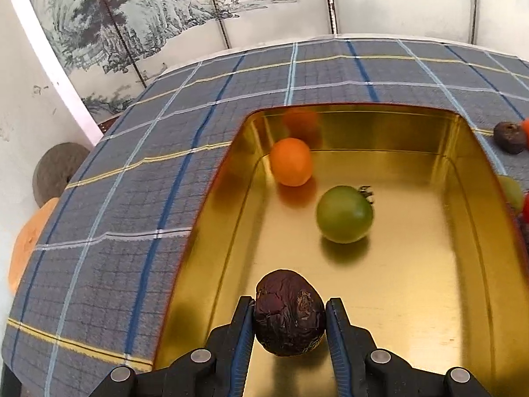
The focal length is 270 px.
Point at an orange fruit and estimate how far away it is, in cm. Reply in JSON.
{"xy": [288, 157], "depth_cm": 19.1}
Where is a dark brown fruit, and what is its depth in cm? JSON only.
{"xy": [288, 312], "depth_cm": 10.3}
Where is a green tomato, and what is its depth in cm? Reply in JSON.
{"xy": [345, 213], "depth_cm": 15.5}
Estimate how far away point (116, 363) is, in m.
0.15
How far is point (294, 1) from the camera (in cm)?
66.1
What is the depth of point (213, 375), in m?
0.07
